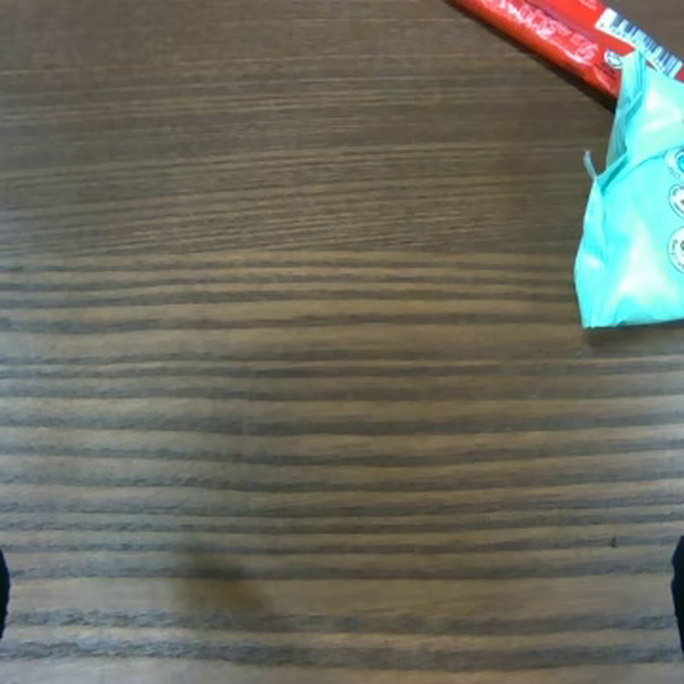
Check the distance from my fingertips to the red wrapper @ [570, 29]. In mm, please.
192
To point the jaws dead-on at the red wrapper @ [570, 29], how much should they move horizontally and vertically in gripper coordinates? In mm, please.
72 to the right, 76 up
